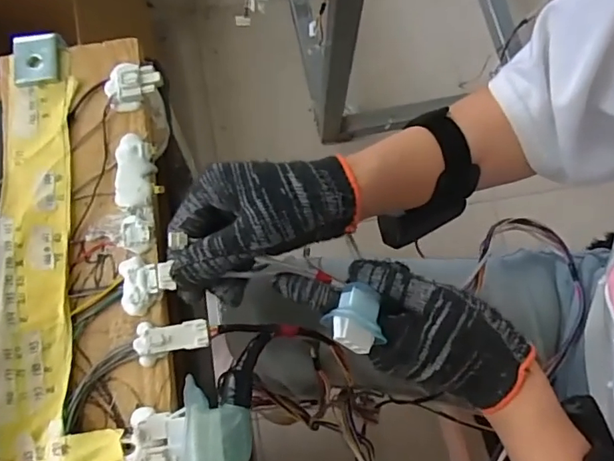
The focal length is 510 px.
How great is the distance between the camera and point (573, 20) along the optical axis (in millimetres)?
335

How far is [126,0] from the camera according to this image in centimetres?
111.9

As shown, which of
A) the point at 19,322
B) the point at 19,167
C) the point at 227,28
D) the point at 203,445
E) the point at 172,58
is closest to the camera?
the point at 203,445

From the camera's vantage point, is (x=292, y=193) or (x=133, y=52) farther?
(x=133, y=52)

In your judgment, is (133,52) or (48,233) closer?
(48,233)

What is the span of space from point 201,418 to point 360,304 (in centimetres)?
11.0

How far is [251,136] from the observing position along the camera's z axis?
1.242 metres

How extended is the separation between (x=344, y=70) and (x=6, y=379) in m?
0.661

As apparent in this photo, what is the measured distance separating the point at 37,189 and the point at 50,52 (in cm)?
10.3

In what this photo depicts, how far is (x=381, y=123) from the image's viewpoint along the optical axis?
1043 millimetres

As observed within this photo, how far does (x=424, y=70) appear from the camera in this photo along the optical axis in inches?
48.60

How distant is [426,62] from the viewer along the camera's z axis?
1227mm

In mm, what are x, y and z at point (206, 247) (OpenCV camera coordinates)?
(-60, 10, 301)

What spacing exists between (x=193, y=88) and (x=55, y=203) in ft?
2.960

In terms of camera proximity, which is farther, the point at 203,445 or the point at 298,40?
the point at 298,40

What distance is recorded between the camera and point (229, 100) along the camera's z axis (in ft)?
3.927

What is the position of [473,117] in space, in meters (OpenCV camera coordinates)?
(0.124, -0.084, 0.387)

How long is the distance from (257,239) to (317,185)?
0.049 meters

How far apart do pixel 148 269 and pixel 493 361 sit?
0.719ft

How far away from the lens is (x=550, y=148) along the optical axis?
1.214ft

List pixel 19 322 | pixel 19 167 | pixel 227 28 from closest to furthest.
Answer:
pixel 19 322 → pixel 19 167 → pixel 227 28

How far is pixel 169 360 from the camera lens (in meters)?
0.304

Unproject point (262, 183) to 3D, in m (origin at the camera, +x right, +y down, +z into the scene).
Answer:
(-0.027, -0.028, 0.307)
